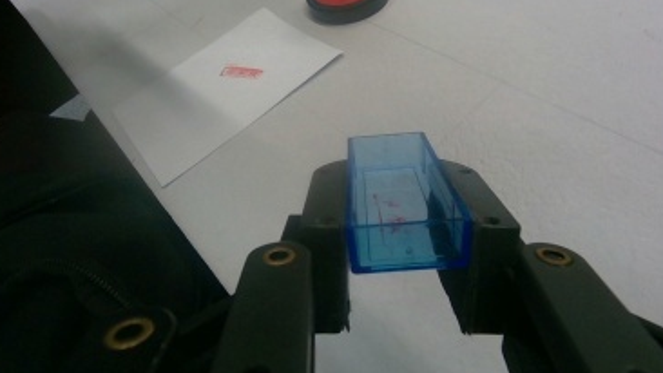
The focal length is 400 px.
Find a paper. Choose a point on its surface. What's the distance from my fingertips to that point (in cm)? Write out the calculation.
Where the fingertips would meet: at (387, 194), depth ~ 11.2 cm
Paper: at (194, 107), depth ~ 28.8 cm
Forward = object depth - fingertip depth = 28.8 - 11.2 = 17.6 cm
Right of the fingertips ~ -12.7 cm
Down from the fingertips ~ -5.3 cm
Total distance = sqrt(forward**2 + right**2 + down**2) = sqrt(17.6**2 + (-12.7)**2 + (-5.3)**2) = 22.3 cm
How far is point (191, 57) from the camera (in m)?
0.33
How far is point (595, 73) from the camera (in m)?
0.23
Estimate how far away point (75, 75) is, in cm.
34.7
